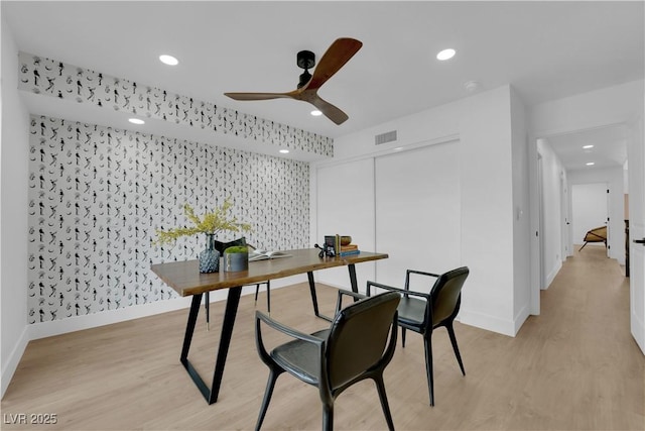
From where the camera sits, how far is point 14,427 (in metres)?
1.55

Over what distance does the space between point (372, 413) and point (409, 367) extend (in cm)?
60

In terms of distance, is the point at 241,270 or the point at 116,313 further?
the point at 116,313

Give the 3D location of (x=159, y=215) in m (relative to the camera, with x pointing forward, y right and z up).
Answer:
(3.36, -1.95, 0.00)

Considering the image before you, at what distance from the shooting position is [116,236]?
309cm

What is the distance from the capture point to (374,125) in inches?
157

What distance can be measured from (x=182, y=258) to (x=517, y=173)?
395cm

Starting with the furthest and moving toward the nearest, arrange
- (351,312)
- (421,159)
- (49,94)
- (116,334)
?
(421,159)
(116,334)
(49,94)
(351,312)

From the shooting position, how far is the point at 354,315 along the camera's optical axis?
3.59 ft

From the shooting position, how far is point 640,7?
1725mm

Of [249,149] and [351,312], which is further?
[249,149]

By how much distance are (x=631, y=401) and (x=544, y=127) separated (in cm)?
266

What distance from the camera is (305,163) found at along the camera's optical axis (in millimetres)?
5000

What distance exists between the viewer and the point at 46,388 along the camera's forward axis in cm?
189

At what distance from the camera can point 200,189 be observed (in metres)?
3.69

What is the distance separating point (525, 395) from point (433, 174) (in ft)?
7.66

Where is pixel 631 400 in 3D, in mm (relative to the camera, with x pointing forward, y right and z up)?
(1721, 1899, -1134)

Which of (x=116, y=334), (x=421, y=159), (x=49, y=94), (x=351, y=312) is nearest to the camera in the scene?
(x=351, y=312)

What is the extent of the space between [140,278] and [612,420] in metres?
4.10

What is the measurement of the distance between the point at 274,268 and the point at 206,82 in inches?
77.5

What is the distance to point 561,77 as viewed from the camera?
2.58 meters

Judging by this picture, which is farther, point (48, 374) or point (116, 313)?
point (116, 313)

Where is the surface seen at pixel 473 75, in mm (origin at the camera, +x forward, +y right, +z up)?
(2561, 1378, 1281)
